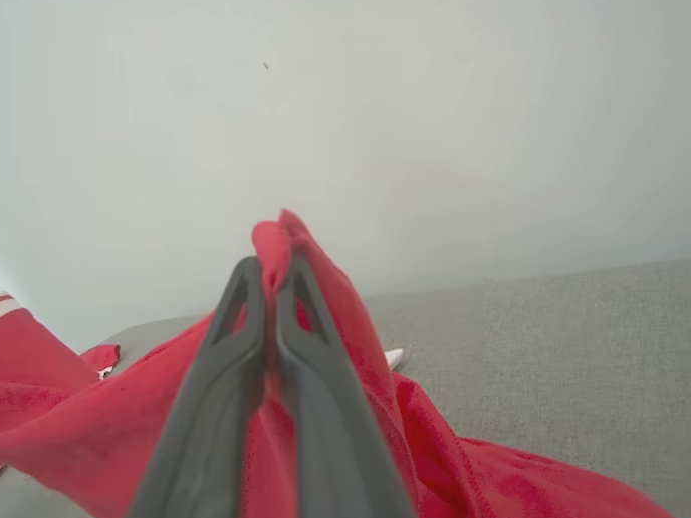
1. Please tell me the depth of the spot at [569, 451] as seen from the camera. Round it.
Around 27 cm.
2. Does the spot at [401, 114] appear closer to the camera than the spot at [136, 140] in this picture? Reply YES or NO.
YES
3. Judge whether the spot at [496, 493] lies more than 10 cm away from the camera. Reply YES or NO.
YES
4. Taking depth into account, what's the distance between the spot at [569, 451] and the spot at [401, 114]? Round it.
About 38 cm.
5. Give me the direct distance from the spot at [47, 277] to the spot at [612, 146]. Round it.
I'd say 104 cm.
